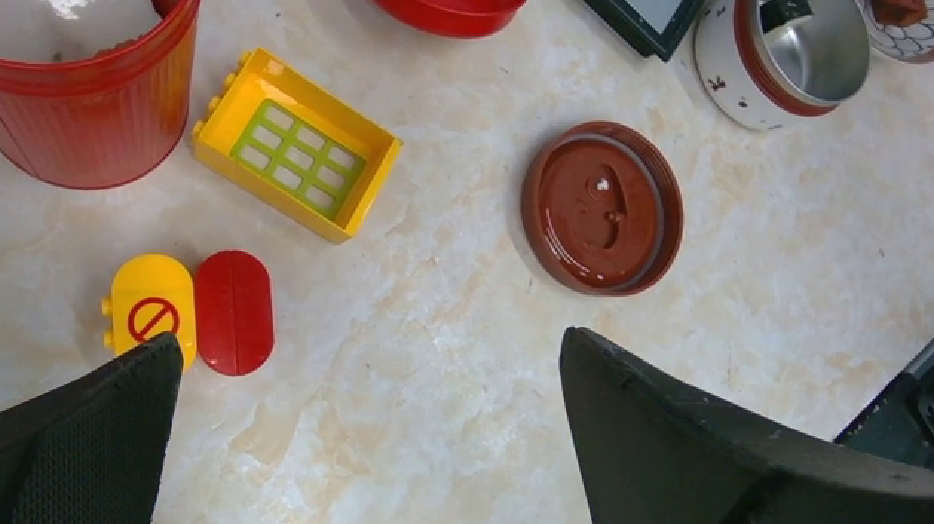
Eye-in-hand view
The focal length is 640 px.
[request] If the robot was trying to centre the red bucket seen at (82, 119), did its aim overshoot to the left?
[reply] no
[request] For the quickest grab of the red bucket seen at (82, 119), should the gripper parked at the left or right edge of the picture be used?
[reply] left
